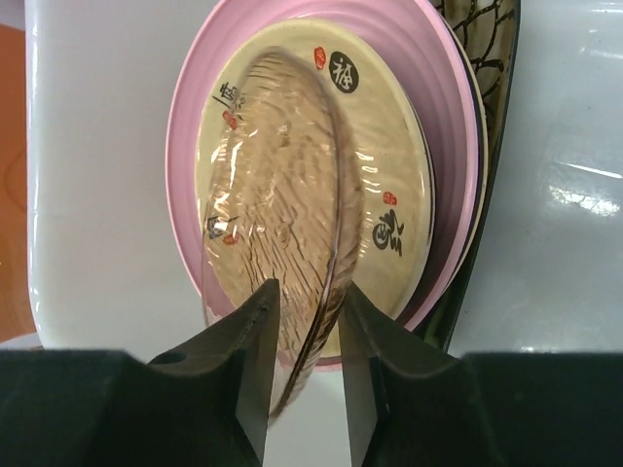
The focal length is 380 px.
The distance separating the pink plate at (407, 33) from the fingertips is 10.2 cm.
